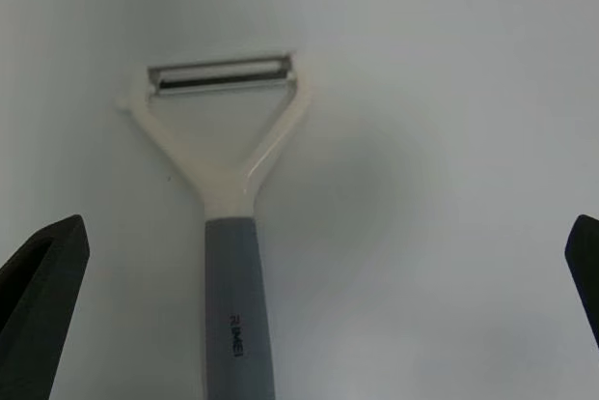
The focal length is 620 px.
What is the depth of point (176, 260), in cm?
23.9
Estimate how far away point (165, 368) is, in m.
0.235
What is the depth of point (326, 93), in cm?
24.9
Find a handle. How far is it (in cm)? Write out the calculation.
Position in the image: (238, 368)
Edge pixels: (206, 342), (268, 337)
Size in pixels = sqrt((268 - 206)^2 + (342 - 337)^2) = 62 px
Physical size ≈ 2.2 cm
Distance = focal length * physical size / size in pixels = 620 * 2.2 / 62 = 22.0 cm
